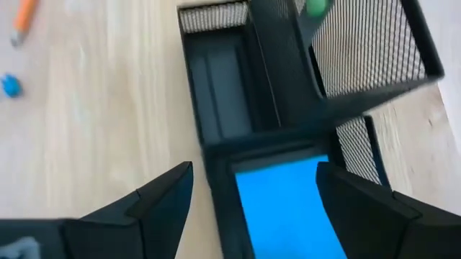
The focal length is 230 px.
claw alignment to the green eraser @ (314, 10) - 36 mm right, 73 mm up
lateral gap from the gripper to the orange pencil @ (21, 29) - 183 mm left
the green eraser @ (314, 10) ahead of fingertips along the gripper's axis - 50 mm
